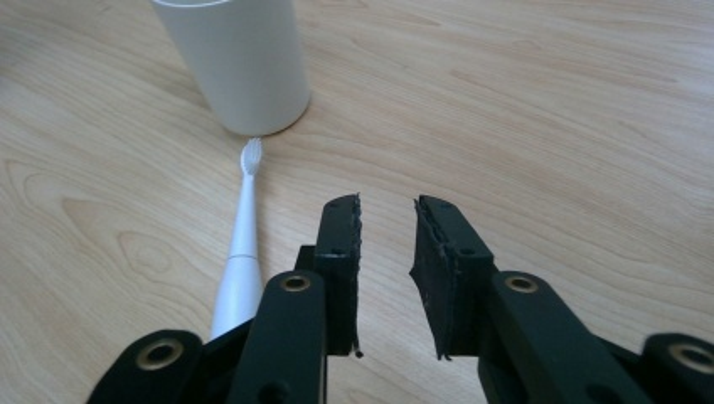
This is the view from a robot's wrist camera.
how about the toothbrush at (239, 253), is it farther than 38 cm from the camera No
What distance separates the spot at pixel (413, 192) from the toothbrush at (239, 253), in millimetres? 105 mm
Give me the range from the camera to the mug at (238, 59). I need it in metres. 0.203 m
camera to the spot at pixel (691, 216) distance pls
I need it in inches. 7.8 in
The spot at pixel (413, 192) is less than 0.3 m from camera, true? Yes
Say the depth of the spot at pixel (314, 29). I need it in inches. 12.8 in
